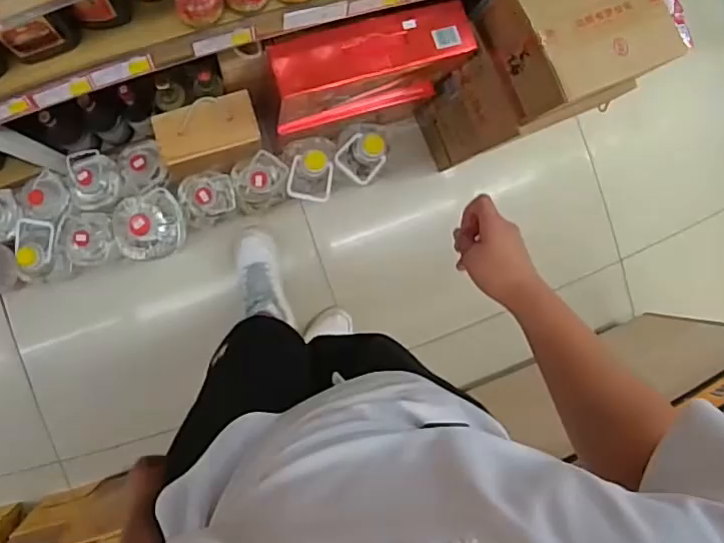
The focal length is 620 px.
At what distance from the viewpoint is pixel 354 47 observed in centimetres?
96.6

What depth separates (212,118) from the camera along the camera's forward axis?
1.10m

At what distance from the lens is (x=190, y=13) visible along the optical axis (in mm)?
725

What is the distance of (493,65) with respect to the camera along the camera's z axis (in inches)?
41.31

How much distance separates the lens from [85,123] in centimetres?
114.5

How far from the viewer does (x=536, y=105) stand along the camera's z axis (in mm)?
981

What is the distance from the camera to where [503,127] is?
108.5 cm

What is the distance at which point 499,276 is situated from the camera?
614mm
